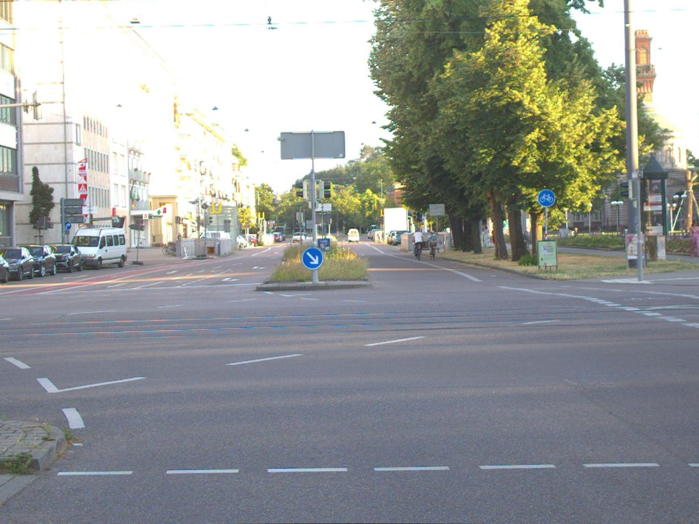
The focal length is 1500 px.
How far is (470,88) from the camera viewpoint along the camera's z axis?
61975mm

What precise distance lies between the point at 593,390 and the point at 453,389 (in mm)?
1374

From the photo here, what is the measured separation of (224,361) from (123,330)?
22.4 feet

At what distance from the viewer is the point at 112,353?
19.2m

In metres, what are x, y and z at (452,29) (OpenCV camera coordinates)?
(4.82, -10.81, 69.84)

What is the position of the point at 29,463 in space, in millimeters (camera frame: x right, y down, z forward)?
(-2102, 1320, 9841)

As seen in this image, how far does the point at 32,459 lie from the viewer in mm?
9878

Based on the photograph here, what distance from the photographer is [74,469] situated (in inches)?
399

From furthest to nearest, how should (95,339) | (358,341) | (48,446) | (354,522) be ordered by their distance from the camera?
(95,339), (358,341), (48,446), (354,522)

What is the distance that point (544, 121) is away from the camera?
56.9m

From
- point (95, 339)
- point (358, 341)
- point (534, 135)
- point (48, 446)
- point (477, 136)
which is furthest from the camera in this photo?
point (477, 136)

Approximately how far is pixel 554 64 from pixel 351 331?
3817 centimetres

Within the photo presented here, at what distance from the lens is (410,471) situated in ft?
33.1

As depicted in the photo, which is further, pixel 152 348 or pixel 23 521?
pixel 152 348

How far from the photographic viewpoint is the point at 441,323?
78.2 ft

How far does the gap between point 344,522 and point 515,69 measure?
50.9 metres

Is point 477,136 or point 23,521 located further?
point 477,136

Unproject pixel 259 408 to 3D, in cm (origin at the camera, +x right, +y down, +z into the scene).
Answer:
(-81, 132, 1348)

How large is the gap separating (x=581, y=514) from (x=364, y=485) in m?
1.62

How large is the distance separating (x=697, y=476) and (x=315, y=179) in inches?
1448

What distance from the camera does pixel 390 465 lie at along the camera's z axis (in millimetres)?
10283

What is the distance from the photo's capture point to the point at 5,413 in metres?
13.5
